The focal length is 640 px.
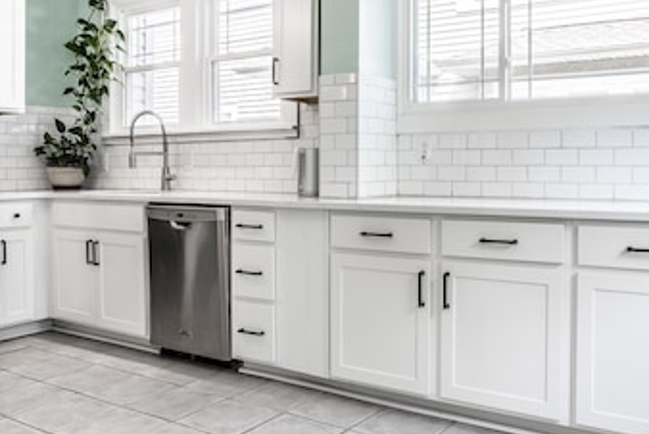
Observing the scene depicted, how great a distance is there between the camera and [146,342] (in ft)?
12.7

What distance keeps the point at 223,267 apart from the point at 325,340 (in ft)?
2.28

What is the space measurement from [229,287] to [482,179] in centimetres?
142

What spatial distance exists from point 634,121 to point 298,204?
1586mm

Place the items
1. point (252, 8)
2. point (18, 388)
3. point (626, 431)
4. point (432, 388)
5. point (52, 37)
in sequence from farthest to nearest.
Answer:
point (52, 37) → point (252, 8) → point (18, 388) → point (432, 388) → point (626, 431)

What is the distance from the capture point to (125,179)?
4792 millimetres

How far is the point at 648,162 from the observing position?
8.94ft

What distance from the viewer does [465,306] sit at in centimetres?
260

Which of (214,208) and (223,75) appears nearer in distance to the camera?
(214,208)

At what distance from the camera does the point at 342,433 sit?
8.62 feet

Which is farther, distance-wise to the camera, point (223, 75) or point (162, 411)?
point (223, 75)

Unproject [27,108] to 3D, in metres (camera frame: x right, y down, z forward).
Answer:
(-2.13, -0.80, 4.79)

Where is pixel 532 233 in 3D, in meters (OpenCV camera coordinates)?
(0.81, 0.06, 2.42)

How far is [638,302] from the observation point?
221 centimetres

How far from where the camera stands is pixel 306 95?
344 centimetres

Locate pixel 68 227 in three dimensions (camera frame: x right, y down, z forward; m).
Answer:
(-1.60, 0.06, 4.21)

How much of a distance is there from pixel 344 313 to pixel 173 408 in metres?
0.85

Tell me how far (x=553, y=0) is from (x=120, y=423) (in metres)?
2.74

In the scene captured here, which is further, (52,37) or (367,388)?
(52,37)

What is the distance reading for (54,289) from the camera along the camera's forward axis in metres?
4.32

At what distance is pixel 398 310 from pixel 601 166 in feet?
3.77

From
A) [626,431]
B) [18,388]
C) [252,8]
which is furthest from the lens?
[252,8]

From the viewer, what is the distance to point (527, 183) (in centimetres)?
306
